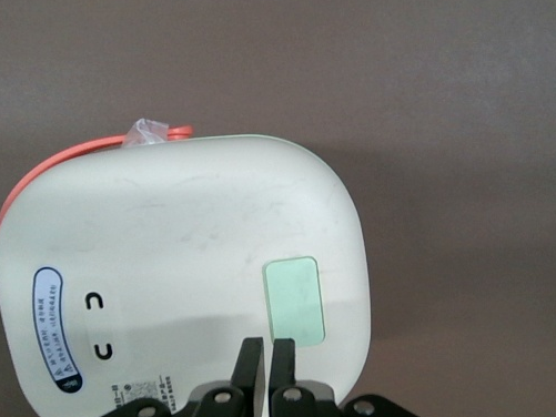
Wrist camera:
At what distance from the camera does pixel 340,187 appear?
roughly 21.1 cm
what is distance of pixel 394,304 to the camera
roughly 39.5 cm
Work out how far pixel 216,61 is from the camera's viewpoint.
roughly 36.5 cm
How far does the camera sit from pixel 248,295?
roughly 20.1 cm
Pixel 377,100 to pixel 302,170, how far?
roughly 19.6 cm
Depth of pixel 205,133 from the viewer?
roughly 37.6 cm
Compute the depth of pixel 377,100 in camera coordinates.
roughly 36.6 cm
